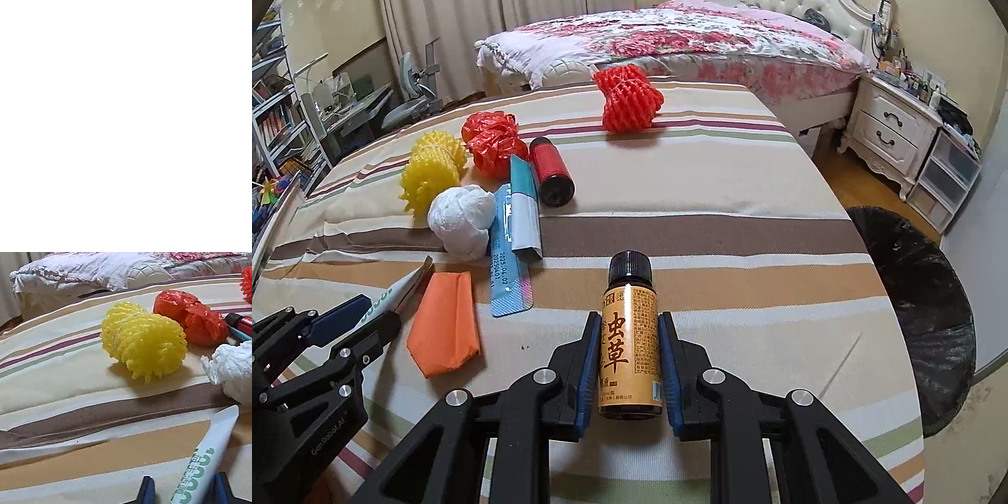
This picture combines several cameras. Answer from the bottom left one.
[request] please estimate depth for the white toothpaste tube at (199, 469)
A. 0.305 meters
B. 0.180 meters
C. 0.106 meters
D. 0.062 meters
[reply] C
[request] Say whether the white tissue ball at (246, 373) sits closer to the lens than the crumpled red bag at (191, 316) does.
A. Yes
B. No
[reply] A
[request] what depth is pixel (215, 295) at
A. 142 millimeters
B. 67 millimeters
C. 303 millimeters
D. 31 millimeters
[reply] C
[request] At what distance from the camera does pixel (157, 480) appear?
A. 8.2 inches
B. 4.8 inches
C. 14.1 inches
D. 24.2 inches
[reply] B
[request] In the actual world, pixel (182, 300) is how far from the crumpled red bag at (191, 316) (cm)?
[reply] 2.1 centimeters
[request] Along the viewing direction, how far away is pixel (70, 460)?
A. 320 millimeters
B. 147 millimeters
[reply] B
